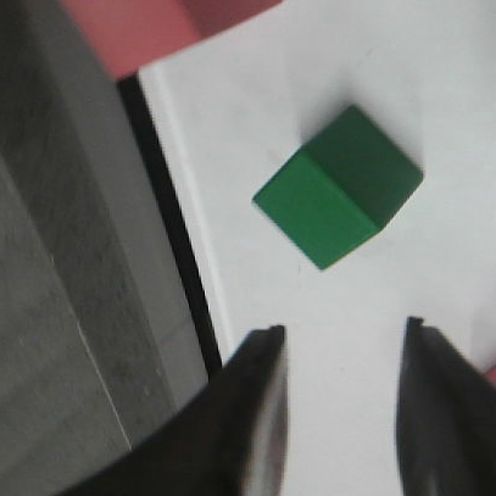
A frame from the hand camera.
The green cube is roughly 0.06 meters across.
